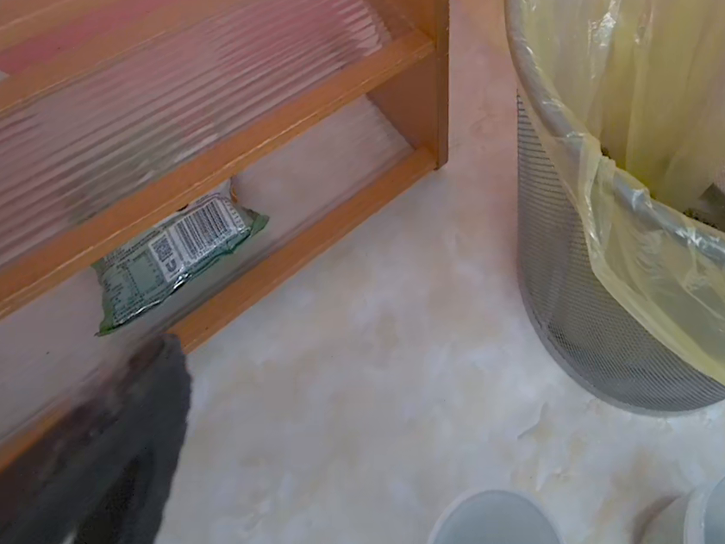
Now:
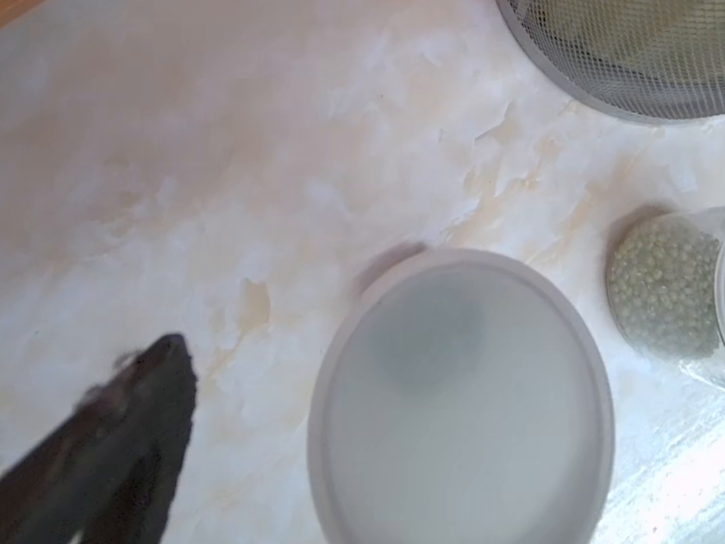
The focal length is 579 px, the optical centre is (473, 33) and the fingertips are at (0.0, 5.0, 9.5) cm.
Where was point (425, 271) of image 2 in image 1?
[464, 501]
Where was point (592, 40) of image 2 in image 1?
[599, 345]
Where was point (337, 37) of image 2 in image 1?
[410, 352]
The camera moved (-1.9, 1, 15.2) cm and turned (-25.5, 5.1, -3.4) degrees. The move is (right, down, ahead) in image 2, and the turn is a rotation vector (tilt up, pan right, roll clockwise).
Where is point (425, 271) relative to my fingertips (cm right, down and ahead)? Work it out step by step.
Match in image 1: (464, 501)
Lens distortion: small, but non-square pixels can throw off triangulation
Depth by eye ≈ 13.9 cm
Right of the camera ≈ -1.2 cm
Down from the camera ≈ 5.3 cm
From the fingertips = (right, down, depth) − fingertips = (-1.2, 5.3, 13.9) − (0.0, 5.0, 9.5) = (-1.2, 0.3, 4.4) cm
Would the fingertips close on that exact spot? no
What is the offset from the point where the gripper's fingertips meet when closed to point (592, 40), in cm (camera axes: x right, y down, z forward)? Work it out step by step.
Match in image 1: (599, 345)
Lens distortion: small
Without the rotation = (599, 345) rotated by (25.5, -5.1, 3.4) degrees = (524, 64)
Disparity in x = 524 − 592 = -68 px
Pixels from centre = 524 − 473 = 51 px
Depth = (focal length × move right − pixels from centre × move ahead) / disparity = (579 × (-1.9) − 51 × 15.2) / (-68) = (-1100.1 − 775.2) / (-68) = -1875.3 / (-68) = 27.6 cm
Right of the camera = (x − centre x) × depth / focal length = (592 − 473) × 27.6 / 579 = 5.7 cm
Down from the camera = (y − centre y) × depth / focal length = (40 − 33) × 27.6 / 579 = 0.3 cm
From the fingertips = (right, down, depth) − fingertips = (5.7, 0.3, 27.6) − (0.0, 5.0, 9.5) = (5.7, -4.7, 18.1) cm
Would the fingertips close on that exact spot? no
